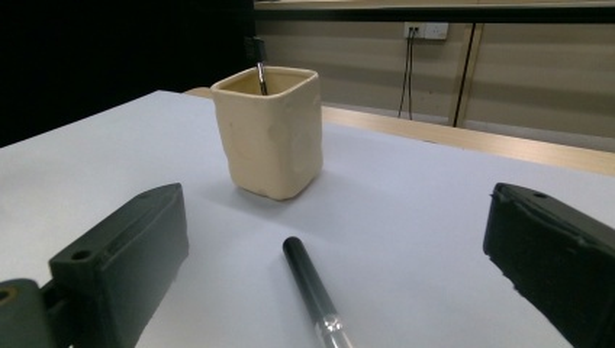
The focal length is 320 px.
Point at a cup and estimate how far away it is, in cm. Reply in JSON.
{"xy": [270, 125], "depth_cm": 25.9}
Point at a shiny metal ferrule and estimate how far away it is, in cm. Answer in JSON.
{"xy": [329, 328], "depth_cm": 18.1}
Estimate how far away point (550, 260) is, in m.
0.063
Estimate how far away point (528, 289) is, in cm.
7.0
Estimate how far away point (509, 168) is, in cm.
32.9
